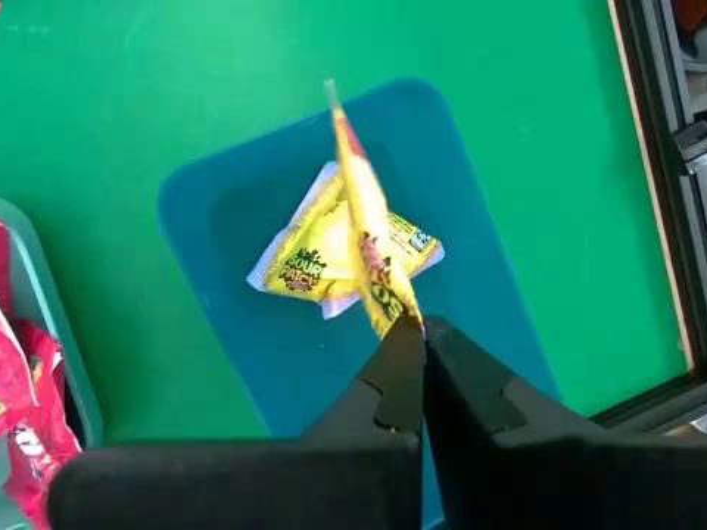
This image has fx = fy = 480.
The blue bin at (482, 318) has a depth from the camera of 248 millimetres.
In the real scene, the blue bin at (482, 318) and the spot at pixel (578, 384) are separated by 103 millimetres, point to point.
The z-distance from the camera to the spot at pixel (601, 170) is 292 millimetres.
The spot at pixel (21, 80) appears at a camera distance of 225 millimetres.
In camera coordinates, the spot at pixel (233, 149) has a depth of 188 millimetres.
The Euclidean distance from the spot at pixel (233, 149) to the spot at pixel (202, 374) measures 124 millimetres.
